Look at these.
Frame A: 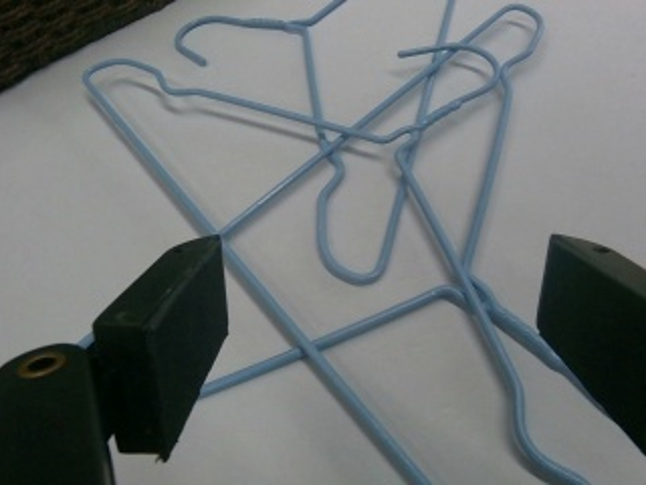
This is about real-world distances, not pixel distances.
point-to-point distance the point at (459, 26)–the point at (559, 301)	27.5 centimetres
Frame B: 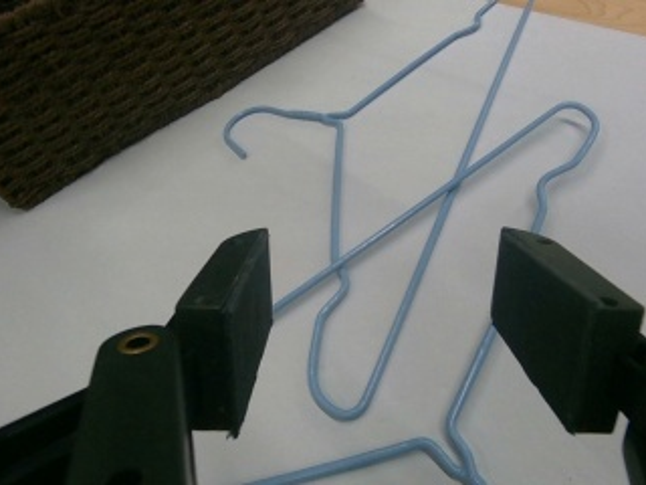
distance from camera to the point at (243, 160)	33.4 centimetres
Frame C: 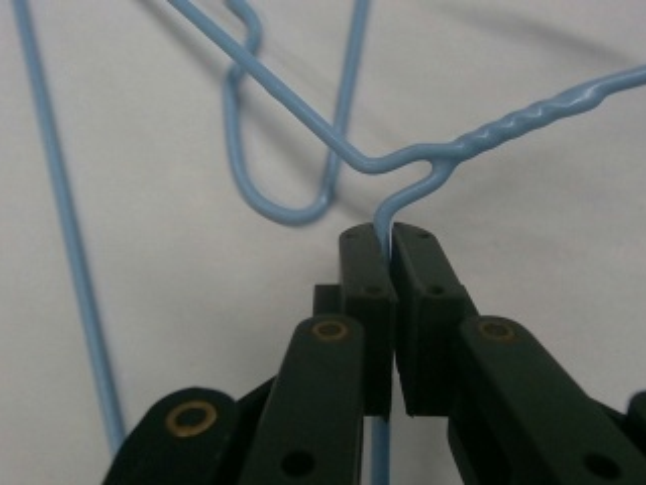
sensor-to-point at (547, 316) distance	11.9 centimetres
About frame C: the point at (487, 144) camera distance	13.0 centimetres
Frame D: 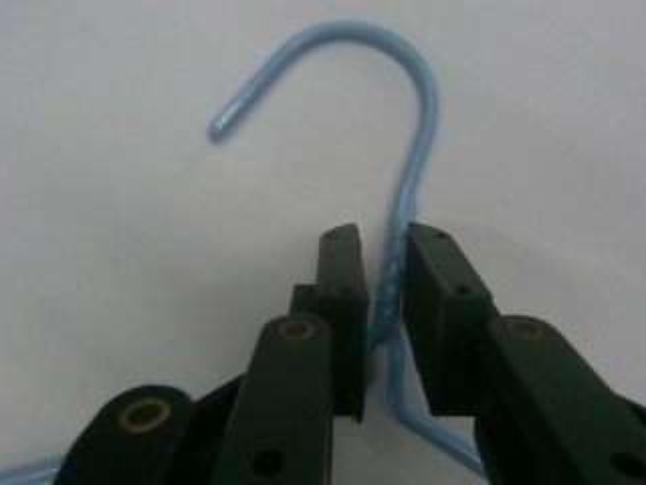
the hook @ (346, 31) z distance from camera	12.5 centimetres
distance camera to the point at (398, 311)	10.0 centimetres
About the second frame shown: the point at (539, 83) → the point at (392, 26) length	15.8 centimetres
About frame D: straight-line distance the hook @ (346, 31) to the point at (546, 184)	7.0 centimetres
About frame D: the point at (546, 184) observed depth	11.4 centimetres
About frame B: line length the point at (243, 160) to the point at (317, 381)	18.6 centimetres
